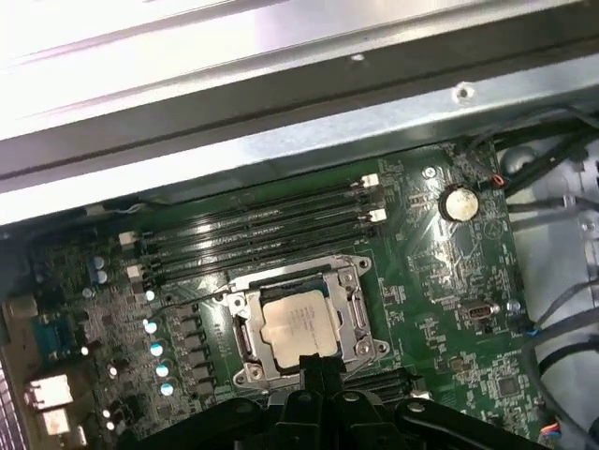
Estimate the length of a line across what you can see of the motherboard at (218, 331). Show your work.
Physical span ≈ 30.7 cm
Edge pixels: (41, 359), (521, 286)
Span in the image = √((521 - 41)² + (359 - 286)²) = 486 px
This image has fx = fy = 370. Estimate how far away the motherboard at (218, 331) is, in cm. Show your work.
Depth = focal length · physical span / span in the image = 370 · 30.7 / 486 = 23.4 cm
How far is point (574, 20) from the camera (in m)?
0.082
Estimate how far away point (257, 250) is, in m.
0.236
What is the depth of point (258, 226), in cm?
23.4
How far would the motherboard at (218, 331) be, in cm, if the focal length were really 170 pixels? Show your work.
Depth = focal length · physical span / span in the image = 170 · 30.7 / 486 = 10.7 cm
